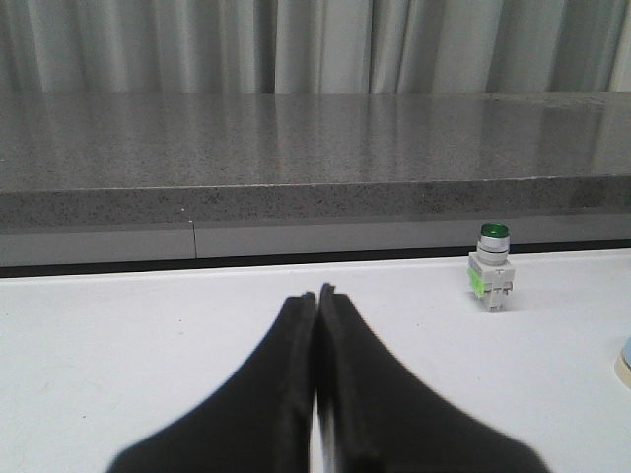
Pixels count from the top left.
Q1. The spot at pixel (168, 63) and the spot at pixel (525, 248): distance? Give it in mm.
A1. They're about 865 millimetres apart.

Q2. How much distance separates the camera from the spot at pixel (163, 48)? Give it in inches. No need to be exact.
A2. I'd estimate 42 inches.

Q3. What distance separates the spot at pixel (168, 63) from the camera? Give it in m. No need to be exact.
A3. I'd say 1.09 metres.

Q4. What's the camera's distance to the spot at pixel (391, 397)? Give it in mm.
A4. Roughly 73 millimetres.

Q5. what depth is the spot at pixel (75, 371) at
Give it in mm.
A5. I'd say 378 millimetres.

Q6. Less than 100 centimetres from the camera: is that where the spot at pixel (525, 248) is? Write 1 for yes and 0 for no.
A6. 1

